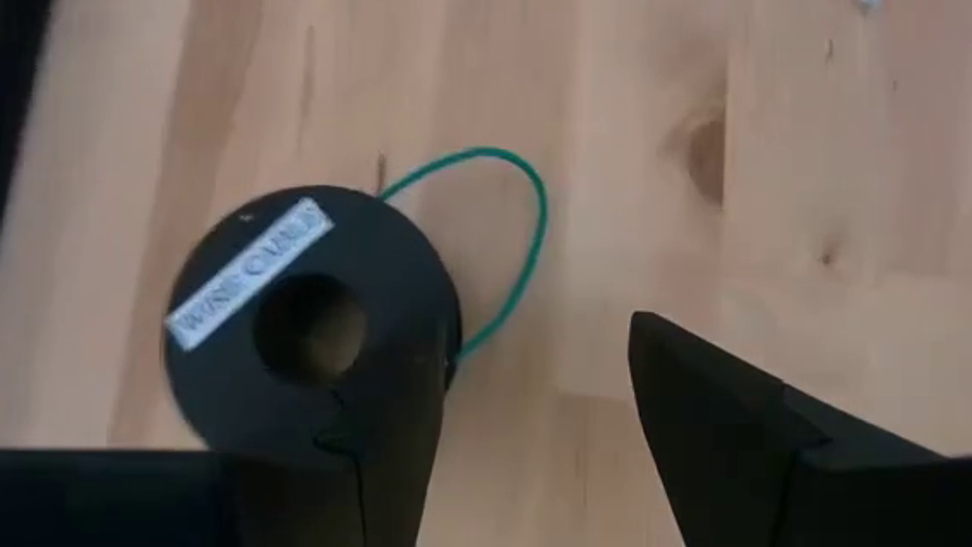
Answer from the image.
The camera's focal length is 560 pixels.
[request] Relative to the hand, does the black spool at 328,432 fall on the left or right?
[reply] left
